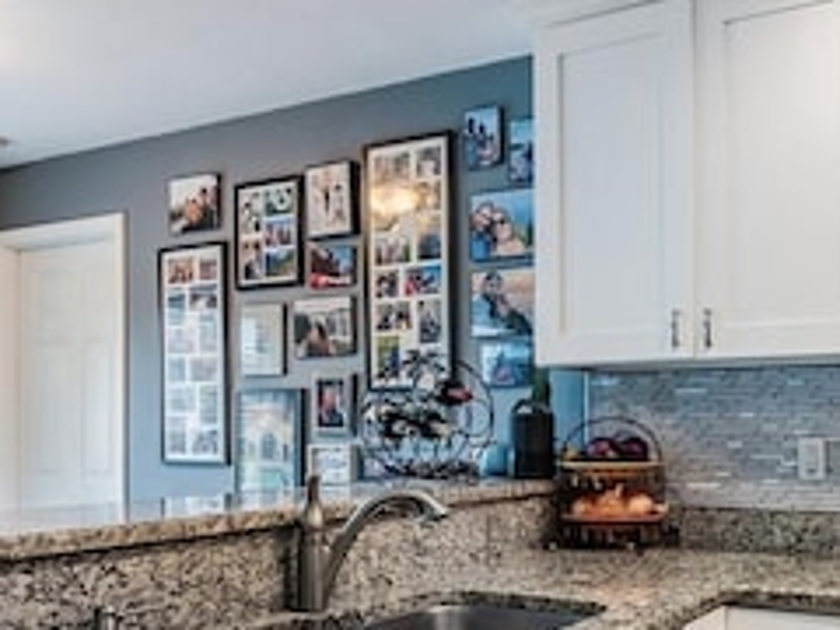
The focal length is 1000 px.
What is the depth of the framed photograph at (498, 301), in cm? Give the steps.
Edge pixels: (501, 267), (501, 334)
True size ≈ 21.0 cm
Apparent size = 334 - 267 = 67 px
Distance from the camera = focal length × true size / apparent size = 1000 × 21.0 / 67 = 313.4 cm
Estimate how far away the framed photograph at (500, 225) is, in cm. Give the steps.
Edge pixels: (500, 190), (500, 261)
True size ≈ 22.3 cm
Apparent size = 261 - 190 = 71 px
Distance from the camera = focal length × true size / apparent size = 1000 × 22.3 / 71 = 314.1 cm
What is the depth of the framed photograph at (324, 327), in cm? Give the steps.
Edge pixels: (289, 327), (359, 327)
True size ≈ 24.8 cm
Apparent size = 359 - 289 = 70 px
Distance from the camera = focal length × true size / apparent size = 1000 × 24.8 / 70 = 354.3 cm
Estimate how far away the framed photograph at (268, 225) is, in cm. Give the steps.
Edge pixels: (267, 179), (268, 287)
True size ≈ 39.8 cm
Apparent size = √((268 - 267)² + (287 - 179)²) = 108 px
Distance from the camera = focal length × true size / apparent size = 1000 × 39.8 / 108 = 368.5 cm
